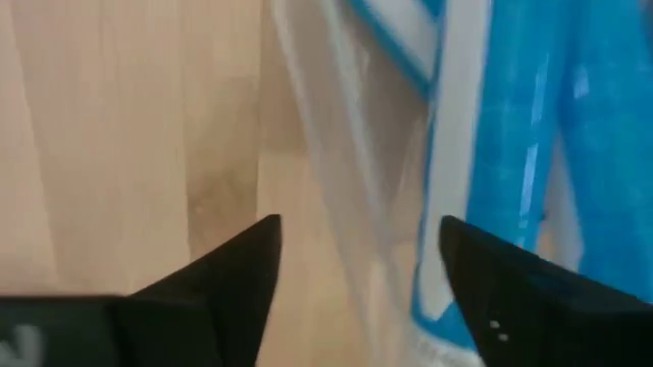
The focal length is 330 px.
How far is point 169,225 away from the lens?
0.771 ft

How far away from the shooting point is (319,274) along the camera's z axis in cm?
25.8

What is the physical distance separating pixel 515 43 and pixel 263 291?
12.3 centimetres

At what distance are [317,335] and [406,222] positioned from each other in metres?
0.122

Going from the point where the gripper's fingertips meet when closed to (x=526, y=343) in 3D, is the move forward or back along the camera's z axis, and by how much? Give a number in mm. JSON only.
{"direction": "back", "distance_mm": 42}

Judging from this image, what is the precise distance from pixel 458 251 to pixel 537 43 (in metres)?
0.085

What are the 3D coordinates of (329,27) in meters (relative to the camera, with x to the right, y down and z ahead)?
(0.001, -0.098, 0.204)

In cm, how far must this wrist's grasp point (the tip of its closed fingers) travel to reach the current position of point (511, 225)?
6.5

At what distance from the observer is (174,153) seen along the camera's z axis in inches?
8.65

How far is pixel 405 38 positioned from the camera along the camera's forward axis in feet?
0.499

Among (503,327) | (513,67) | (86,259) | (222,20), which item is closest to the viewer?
(503,327)

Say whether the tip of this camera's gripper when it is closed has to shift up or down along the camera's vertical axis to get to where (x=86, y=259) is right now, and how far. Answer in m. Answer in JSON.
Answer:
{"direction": "down", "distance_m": 0.036}

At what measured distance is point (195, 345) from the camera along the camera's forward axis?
6.0cm

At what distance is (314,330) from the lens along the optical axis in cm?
27.4

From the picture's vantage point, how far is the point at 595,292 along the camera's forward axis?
0.202 ft

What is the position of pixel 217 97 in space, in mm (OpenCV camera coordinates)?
(-70, -56, 211)

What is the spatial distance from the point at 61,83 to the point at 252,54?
0.118m

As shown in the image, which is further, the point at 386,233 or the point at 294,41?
the point at 386,233

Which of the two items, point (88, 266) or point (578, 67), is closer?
point (578, 67)

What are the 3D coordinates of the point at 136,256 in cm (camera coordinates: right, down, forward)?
(-13.9, 5.2, 24.0)

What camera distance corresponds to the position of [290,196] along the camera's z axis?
0.236 meters

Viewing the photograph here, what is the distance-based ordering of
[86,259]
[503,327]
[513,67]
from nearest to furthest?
1. [503,327]
2. [513,67]
3. [86,259]

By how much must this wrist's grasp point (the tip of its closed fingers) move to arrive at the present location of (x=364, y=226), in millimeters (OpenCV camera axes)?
(18, 13, 139)

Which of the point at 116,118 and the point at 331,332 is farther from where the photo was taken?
the point at 331,332

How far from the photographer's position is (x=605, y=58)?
12.9 centimetres

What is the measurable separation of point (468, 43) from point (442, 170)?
0.048 metres

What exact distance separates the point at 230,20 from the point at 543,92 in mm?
171
